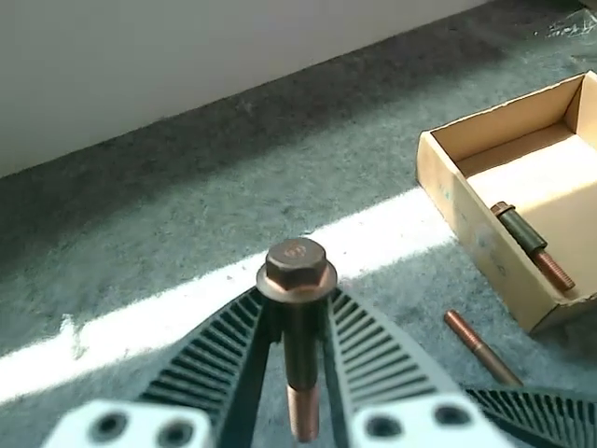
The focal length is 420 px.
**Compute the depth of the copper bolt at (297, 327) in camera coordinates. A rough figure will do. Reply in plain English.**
Close to 118 mm.

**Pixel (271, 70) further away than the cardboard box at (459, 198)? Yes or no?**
yes

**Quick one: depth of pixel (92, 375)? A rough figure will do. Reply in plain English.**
I'd say 294 mm.

